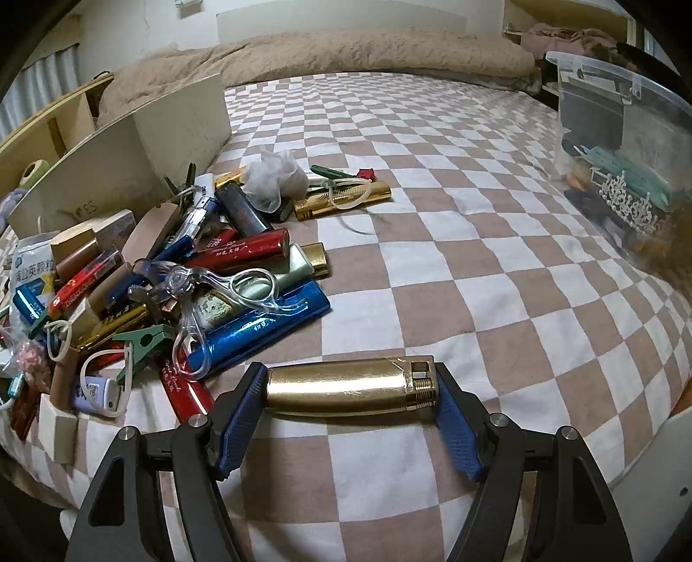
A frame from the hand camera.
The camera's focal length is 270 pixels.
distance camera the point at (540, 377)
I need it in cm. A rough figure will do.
The distance between the lens and the point at (540, 377) is 10 centimetres.
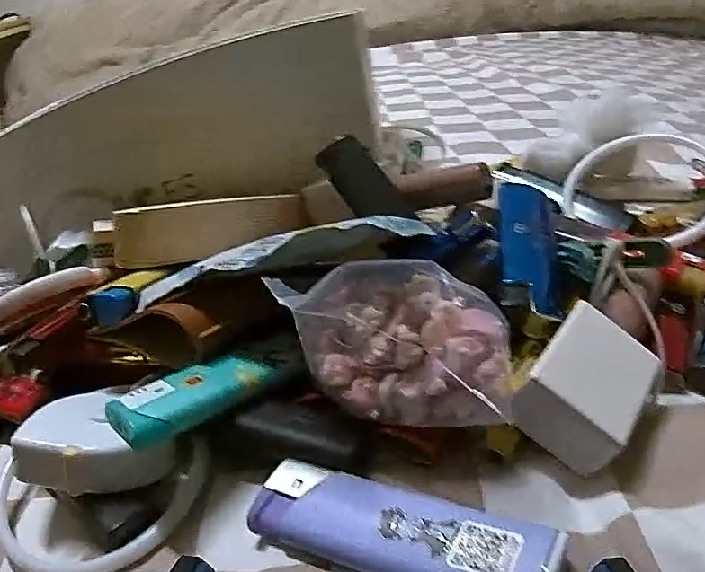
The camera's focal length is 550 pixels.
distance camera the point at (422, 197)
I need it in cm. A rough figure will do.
The distance between the lens and the point at (422, 197) is 22 centimetres.
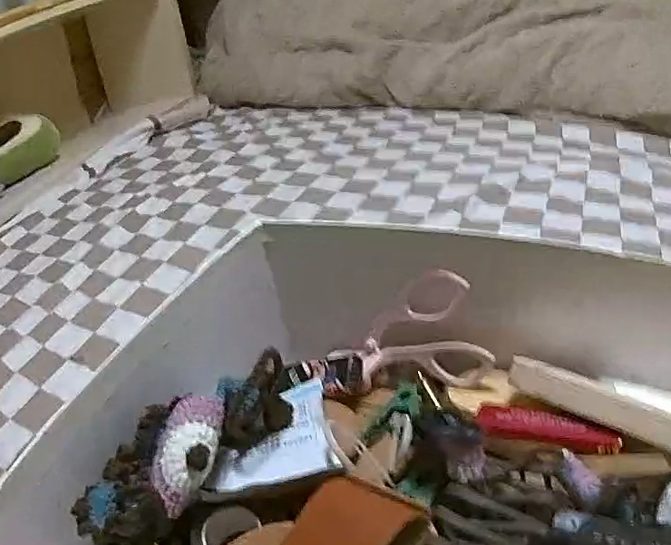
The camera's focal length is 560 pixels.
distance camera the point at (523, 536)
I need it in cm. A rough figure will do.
The distance between the lens and the point at (523, 536) is 19 centimetres.
